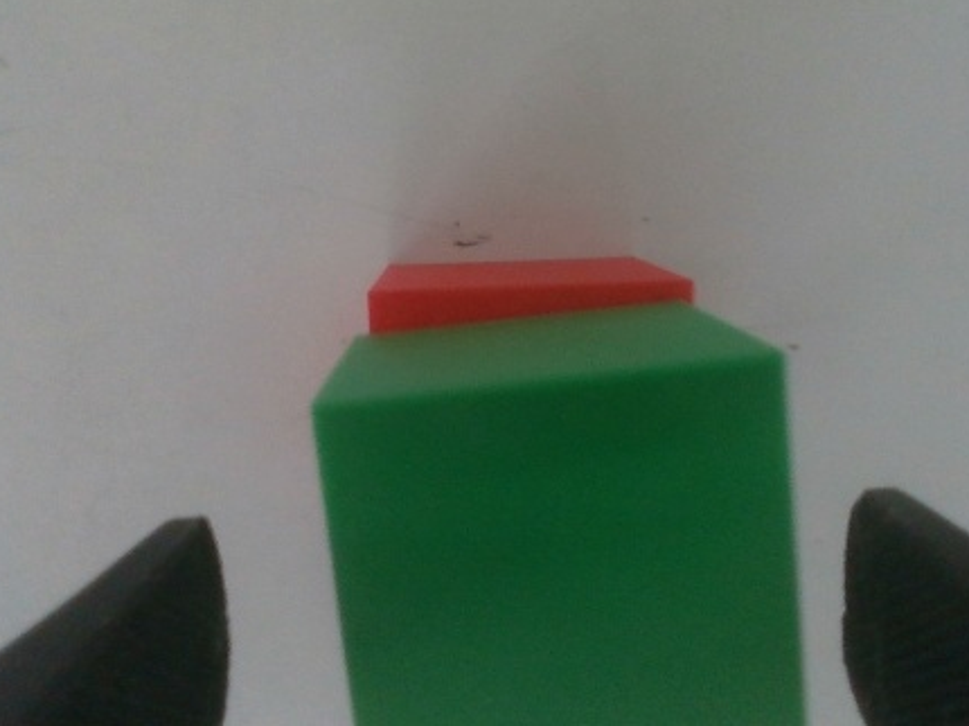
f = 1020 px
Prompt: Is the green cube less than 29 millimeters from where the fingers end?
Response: yes

